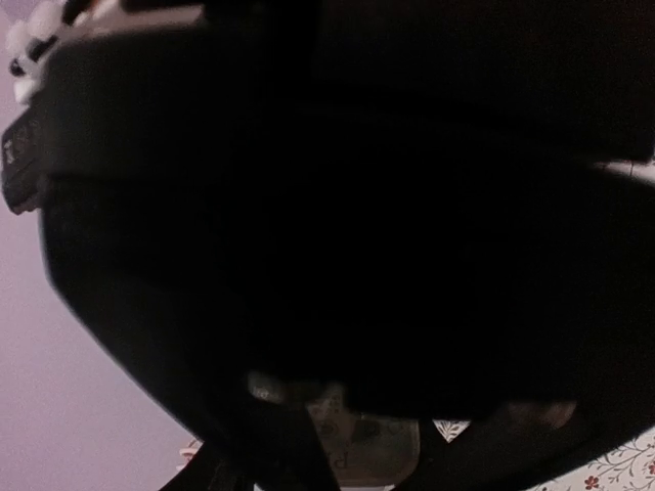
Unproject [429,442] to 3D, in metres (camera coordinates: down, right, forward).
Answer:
(0.048, 0.025, 0.071)

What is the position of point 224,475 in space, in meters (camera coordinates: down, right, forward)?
(0.050, -0.021, 0.061)

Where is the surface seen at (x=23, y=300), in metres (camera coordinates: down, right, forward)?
(0.100, -0.505, 0.427)

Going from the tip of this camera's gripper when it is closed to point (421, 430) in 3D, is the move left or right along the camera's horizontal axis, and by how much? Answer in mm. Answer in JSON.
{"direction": "right", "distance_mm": 24}

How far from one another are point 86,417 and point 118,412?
0.06 meters

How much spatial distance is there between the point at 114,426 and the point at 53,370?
0.15 meters

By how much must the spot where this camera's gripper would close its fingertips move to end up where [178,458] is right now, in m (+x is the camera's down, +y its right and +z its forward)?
(0.378, -0.288, 0.462)

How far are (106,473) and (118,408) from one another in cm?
15.2

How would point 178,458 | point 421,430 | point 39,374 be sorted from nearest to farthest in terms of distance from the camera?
point 421,430
point 39,374
point 178,458

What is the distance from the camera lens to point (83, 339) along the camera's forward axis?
0.48 meters

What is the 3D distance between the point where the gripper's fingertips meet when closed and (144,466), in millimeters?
671

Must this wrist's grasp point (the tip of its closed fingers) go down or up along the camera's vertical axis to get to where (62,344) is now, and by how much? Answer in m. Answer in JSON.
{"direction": "down", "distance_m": 0.125}

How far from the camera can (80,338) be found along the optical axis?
48.1cm

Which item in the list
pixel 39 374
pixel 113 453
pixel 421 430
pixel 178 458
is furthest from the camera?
pixel 178 458

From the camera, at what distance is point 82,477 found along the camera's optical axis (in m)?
0.45

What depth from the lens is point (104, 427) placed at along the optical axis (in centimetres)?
48.7

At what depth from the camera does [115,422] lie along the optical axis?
0.50 metres

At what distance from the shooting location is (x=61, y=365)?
0.46 meters

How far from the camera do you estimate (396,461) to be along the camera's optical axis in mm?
66

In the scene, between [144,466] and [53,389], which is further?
[144,466]

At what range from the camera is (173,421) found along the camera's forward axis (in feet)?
1.83

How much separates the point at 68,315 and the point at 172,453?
32.9cm

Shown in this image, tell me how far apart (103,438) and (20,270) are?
13.17 inches

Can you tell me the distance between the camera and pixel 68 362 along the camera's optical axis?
0.46m

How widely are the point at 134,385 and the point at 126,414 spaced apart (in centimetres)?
6.4
